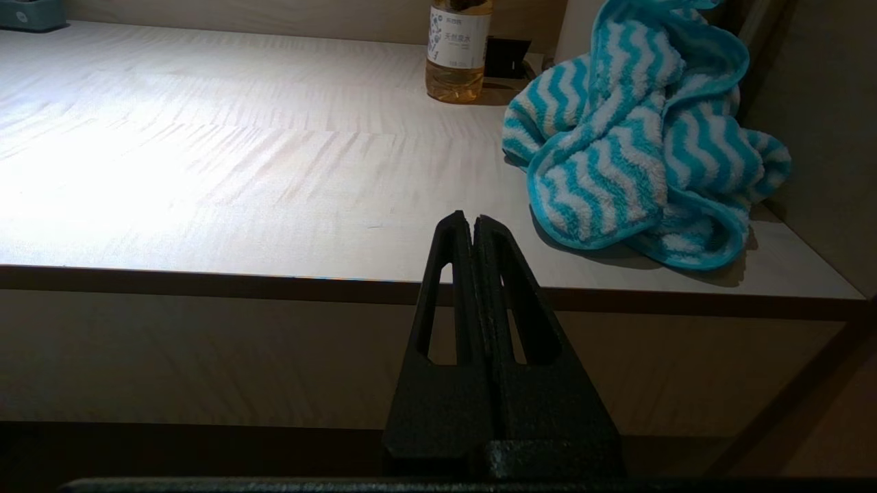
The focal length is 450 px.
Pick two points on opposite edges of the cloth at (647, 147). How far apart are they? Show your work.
Real size ≈ 19.1 cm
Edge pixels: (593, 30), (703, 269)
Apparent size = √((703 - 593)² + (269 - 30)²) = 263 px
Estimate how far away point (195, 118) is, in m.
0.423
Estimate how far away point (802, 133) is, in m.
0.338
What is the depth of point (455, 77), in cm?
48.3
